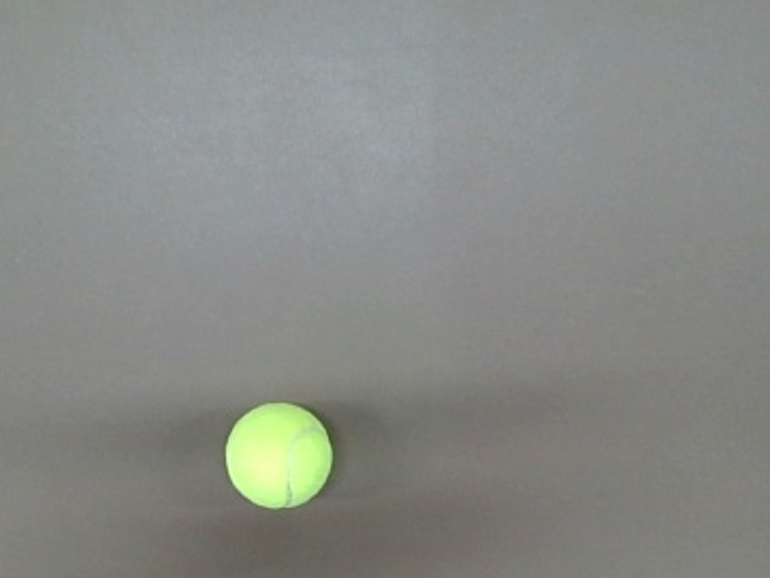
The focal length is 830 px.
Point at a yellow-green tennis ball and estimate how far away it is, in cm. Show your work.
Position in the image: (276, 444)
Edges: (227, 456), (331, 456)
Size in pixels = 331 − 227 = 104 px
Actual size ≈ 6.1 cm
Depth = focal length × actual size / size in pixels = 830 × 6.1 / 104 = 48.7 cm
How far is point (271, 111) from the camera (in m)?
0.482
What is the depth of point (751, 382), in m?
0.516
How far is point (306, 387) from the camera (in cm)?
51.7
